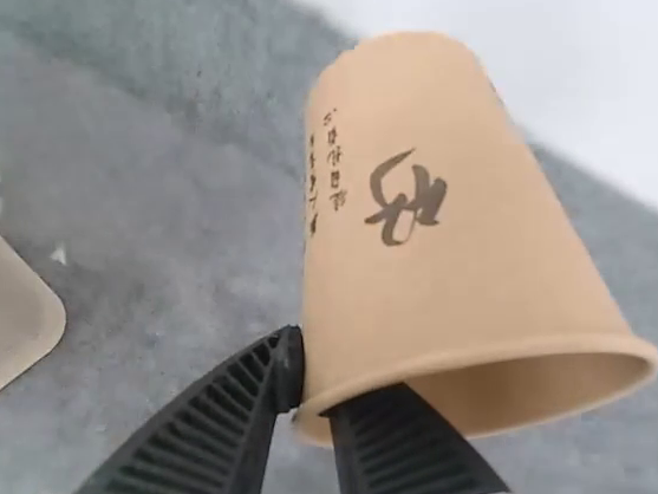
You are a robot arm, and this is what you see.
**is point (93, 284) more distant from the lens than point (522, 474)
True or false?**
false

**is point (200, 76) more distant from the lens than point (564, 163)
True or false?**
false

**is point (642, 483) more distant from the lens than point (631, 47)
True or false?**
true

